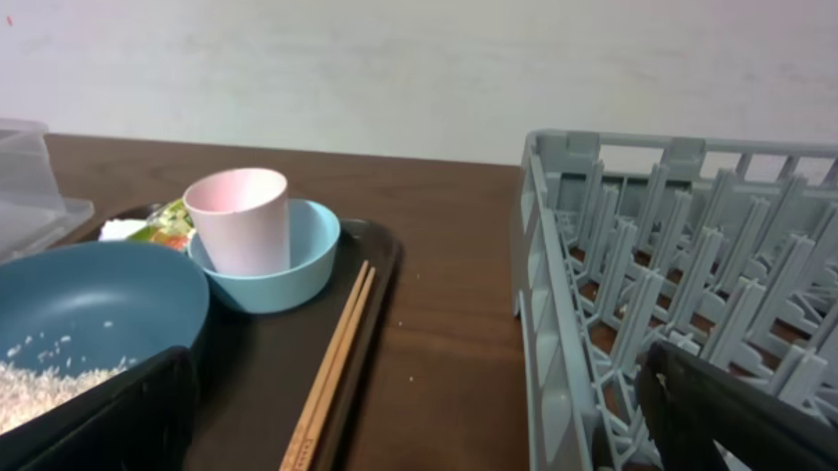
### Euclidean distance, fingertips → the rice?
1. 0.322 metres 2. 1.100 metres 3. 2.034 metres 4. 0.595 metres
1

